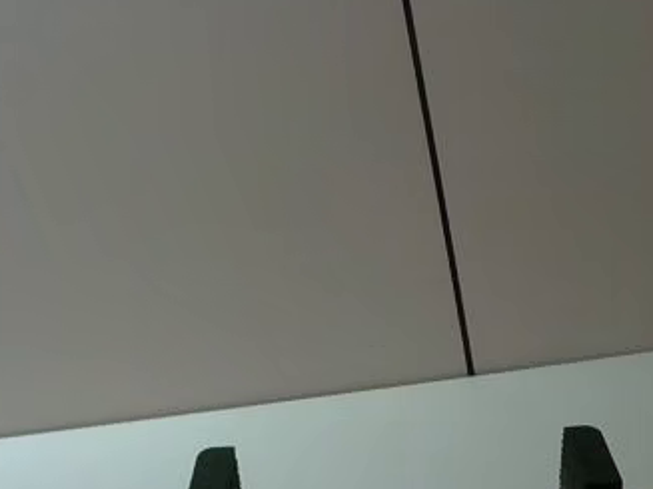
For this image, determine the depth of point (552, 414).
48.4 centimeters.
What is the direct line distance between point (356, 50) and point (360, 98)?
2.8 centimeters.
When you look at this picture and think about how far things are from the camera, which would you say is nearer, point (356, 50) or point (288, 414)?
Point (356, 50).
Work out how far point (266, 364) is from point (282, 336).
2.7 centimeters.
What distance is point (282, 336) from the camera at?
54.2 centimeters.
If I'm looking through this camera, how far away is point (58, 372)?
57.5 centimeters.
Point (360, 98) — depth?
46.1 centimeters.
